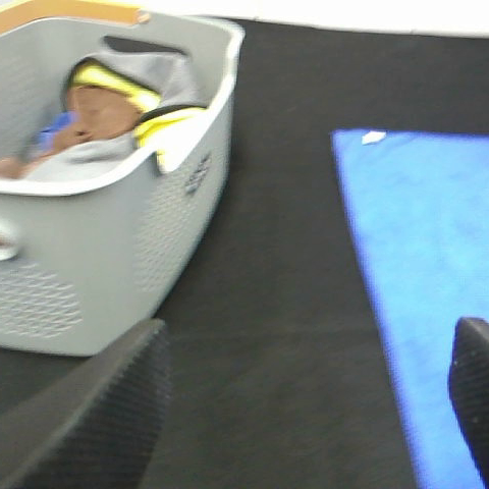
From the fingertips, how far forward (along the gripper axis) is the perforated grey basket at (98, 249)?
(1) 38.0 cm (2) 11.5 cm (3) 20.9 cm (4) 69.3 cm
(3) 20.9 cm
So is the perforated grey basket left of the fingers, or right of them?
(1) left (2) right
(1) left
